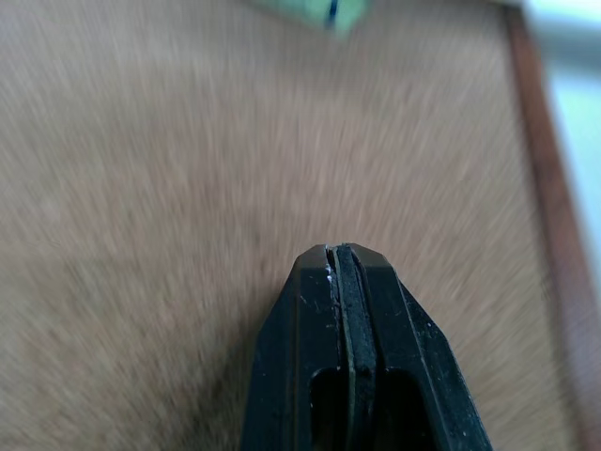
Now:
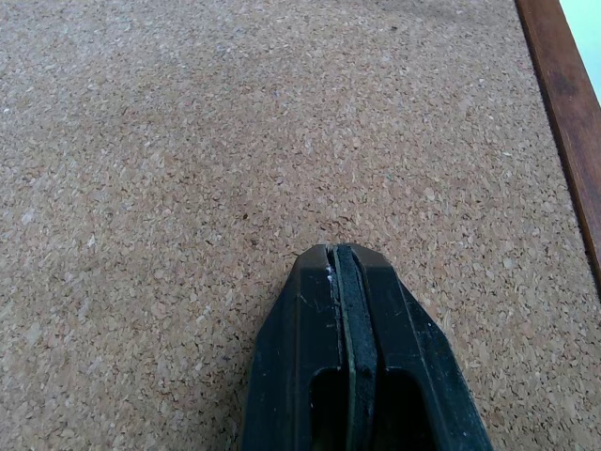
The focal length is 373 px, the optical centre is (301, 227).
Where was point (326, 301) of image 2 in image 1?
on the gripper
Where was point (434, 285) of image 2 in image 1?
hidden
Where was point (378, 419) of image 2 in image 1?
on the gripper
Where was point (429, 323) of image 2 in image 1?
on the gripper
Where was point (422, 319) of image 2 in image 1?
on the gripper
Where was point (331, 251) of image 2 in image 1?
on the gripper
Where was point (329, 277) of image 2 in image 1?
on the gripper
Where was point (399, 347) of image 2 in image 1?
on the gripper
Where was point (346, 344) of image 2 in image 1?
on the gripper
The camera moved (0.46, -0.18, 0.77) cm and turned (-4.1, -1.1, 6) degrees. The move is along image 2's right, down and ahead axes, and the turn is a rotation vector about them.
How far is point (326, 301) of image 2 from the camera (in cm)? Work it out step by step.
Match in image 1: it moves with the camera, so can't triangulate
Estimated depth: about 7.0 cm
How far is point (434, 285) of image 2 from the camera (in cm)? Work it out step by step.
Match in image 1: hidden, so can't triangulate
Estimated depth: about 10.3 cm
